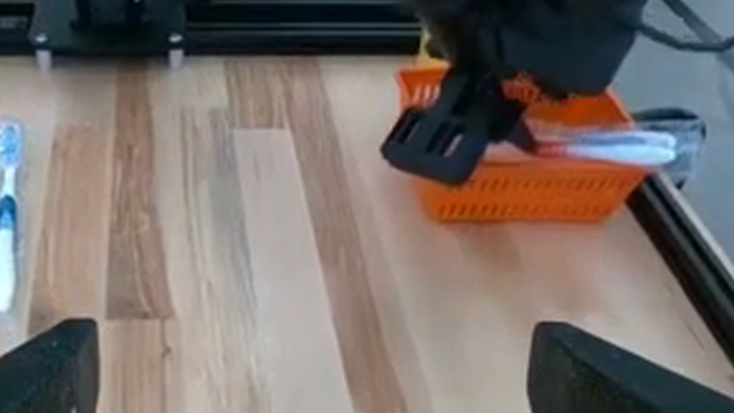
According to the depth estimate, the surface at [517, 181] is 54.2 cm from the camera.
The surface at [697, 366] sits 50.6 cm from the camera.
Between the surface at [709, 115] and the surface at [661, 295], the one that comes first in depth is the surface at [661, 295].
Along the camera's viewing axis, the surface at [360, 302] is 49.9 cm out.
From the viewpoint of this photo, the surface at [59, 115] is 58.9 cm away.
